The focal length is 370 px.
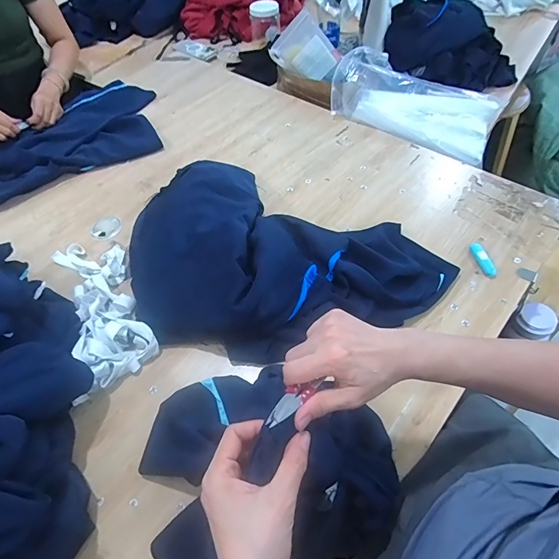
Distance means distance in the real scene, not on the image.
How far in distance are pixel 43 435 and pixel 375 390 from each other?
0.400 metres

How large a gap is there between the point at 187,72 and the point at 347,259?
0.846 metres

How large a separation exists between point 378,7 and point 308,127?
0.383 meters

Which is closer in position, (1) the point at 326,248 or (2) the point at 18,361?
(2) the point at 18,361

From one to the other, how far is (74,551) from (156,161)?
2.375 ft

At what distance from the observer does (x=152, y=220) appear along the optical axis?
59.7cm

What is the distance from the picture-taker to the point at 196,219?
569 millimetres

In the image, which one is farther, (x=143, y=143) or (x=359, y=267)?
(x=143, y=143)

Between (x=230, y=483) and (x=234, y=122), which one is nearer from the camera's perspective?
(x=230, y=483)

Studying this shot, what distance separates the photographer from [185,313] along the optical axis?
22.17 inches

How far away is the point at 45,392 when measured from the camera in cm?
45.4

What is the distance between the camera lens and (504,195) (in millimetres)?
706

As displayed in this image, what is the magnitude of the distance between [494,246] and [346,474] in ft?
1.565

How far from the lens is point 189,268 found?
0.542 meters

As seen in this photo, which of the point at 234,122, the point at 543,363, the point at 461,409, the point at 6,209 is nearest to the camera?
the point at 543,363

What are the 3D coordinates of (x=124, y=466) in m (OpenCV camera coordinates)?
(-0.211, 0.253, 0.500)

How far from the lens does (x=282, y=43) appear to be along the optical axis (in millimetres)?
888

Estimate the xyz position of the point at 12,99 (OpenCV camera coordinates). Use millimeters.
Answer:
(-751, -508, 1035)

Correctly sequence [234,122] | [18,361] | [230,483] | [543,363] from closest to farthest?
[230,483] → [543,363] → [18,361] → [234,122]

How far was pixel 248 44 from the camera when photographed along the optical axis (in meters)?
1.214

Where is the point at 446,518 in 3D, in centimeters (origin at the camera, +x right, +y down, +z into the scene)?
(16.5, 23.6, 36.3)

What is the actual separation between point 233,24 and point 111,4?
413 millimetres

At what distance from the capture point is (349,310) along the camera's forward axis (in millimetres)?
582
